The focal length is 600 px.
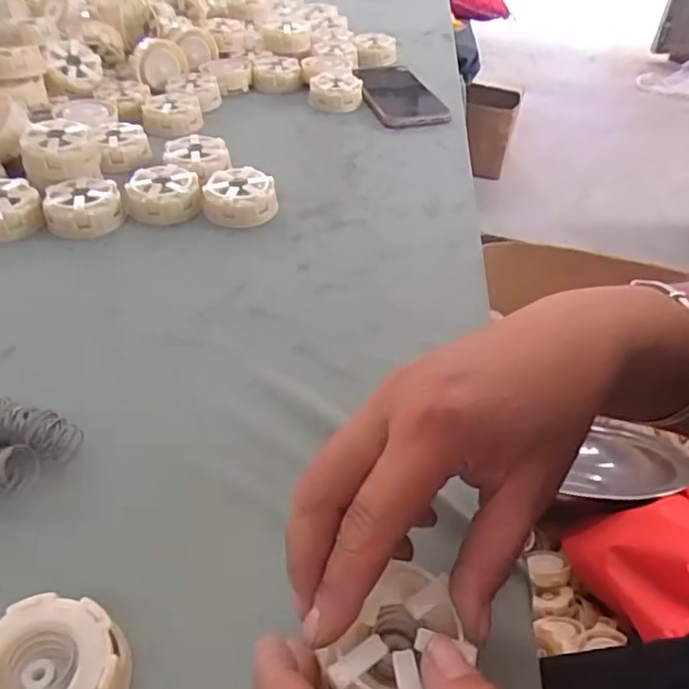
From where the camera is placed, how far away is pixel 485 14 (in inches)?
57.47

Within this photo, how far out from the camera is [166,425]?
0.344 meters

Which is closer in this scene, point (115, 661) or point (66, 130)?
point (115, 661)

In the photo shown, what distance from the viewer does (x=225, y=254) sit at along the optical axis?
1.534 ft

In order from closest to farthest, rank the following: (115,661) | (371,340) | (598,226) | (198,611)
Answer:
(115,661) → (198,611) → (371,340) → (598,226)

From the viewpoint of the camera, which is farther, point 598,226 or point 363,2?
point 598,226

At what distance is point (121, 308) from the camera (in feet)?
1.333

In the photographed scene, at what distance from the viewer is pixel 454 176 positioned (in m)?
0.573

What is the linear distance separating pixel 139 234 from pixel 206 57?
319mm

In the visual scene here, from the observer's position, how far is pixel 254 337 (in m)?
0.405

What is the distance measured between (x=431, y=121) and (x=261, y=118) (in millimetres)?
186

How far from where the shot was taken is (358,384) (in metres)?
0.363

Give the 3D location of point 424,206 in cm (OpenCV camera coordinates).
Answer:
(7.0, -12.1, 52.8)

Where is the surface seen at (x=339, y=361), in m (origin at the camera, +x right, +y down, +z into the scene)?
(-0.003, 0.011, 0.385)

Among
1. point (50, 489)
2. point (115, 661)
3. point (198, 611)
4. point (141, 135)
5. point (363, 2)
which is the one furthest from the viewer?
point (363, 2)

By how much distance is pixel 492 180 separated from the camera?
1.889m

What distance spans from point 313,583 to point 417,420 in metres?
0.075

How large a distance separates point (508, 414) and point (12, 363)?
1.036ft

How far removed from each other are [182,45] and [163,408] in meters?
0.492

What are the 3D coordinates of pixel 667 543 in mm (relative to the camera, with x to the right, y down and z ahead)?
(344, 211, 641)

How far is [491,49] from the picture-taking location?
8.586 feet

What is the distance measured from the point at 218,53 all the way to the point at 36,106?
0.222 m

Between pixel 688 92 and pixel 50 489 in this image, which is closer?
pixel 50 489
